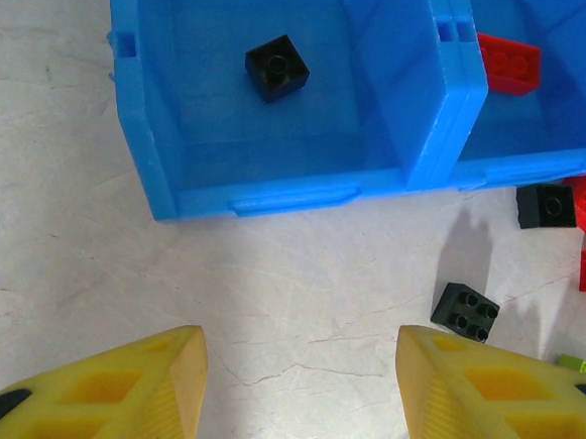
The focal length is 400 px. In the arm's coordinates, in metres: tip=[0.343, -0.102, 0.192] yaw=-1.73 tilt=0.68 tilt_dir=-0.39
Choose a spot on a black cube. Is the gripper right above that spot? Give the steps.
Black cube: at (275, 66)
Spot straight below the gripper: (252, 305)
Gap right in the picture ~ 0.011 m
Gap up in the picture ~ 0.154 m
Picture right, in the arm's axes = (cos(yaw), sin(yaw)) = (cos(-1.73), sin(-1.73)) = (-0.159, -0.987)
Picture up, in the arm's axes = (-sin(yaw), cos(yaw)) = (0.987, -0.159)
Move = gap right * picture right + gap up * picture up = 0.011 * (-0.159, -0.987) + 0.154 * (0.987, -0.159) = (0.150, -0.035) m
Target = tip + move = (0.343, -0.102) + (0.150, -0.035) = (0.493, -0.137) m
Length of the move = sqrt(0.150**2 + (-0.035)**2) = 0.154 m
Lined up (within 0.02 m)? 0.154 >= 0.02, so no
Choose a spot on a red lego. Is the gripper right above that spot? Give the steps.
Red lego: at (512, 63)
Spot straight below the gripper: (252, 305)
Gap right in the picture ~ 0.188 m
Gap up in the picture ~ 0.172 m
Picture right, in the arm's axes = (cos(yaw), sin(yaw)) = (cos(-1.73), sin(-1.73)) = (-0.159, -0.987)
Picture up, in the arm's axes = (-sin(yaw), cos(yaw)) = (0.987, -0.159)
Move = gap right * picture right + gap up * picture up = 0.188 * (-0.159, -0.987) + 0.172 * (0.987, -0.159) = (0.140, -0.213) m
Target = tip + move = (0.343, -0.102) + (0.140, -0.213) = (0.483, -0.315) m
Length of the move = sqrt(0.140**2 + (-0.213)**2) = 0.255 m
Lined up (within 0.02 m)? 0.255 >= 0.02, so no
